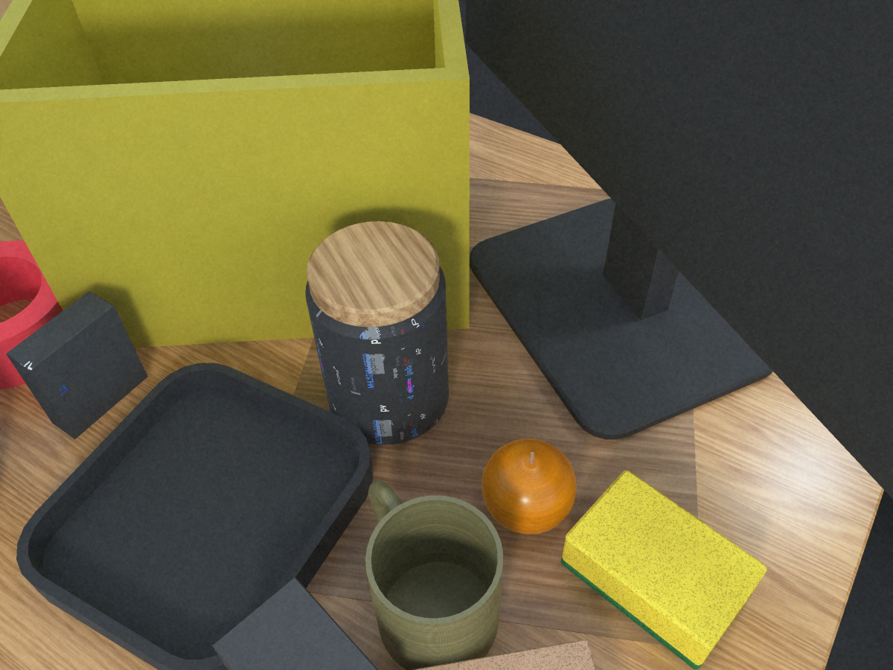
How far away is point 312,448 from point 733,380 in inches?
12.04

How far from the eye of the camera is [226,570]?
0.508 m

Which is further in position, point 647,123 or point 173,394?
point 173,394

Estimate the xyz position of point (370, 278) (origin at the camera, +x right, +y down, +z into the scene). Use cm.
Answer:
(-4.5, -3.3, 48.4)

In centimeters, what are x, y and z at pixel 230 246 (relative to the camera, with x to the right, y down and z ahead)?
(-14.9, -6.1, 56.1)

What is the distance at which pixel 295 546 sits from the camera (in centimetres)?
51.8

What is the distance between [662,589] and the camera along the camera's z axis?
0.460m

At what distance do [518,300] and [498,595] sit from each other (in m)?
0.271

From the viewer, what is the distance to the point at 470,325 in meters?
0.643

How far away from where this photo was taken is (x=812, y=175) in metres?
0.402

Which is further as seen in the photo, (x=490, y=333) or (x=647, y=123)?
(x=490, y=333)

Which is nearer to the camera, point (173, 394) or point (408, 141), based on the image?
point (408, 141)

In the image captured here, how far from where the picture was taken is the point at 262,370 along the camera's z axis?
618mm

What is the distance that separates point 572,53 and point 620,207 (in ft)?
0.371

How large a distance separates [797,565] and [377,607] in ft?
0.875

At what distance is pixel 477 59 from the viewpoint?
2.506 meters

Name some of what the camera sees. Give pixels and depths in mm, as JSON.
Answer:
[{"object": "monitor", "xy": [713, 187], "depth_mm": 477}, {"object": "mug", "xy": [433, 578], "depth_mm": 501}]

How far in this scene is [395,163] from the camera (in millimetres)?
517
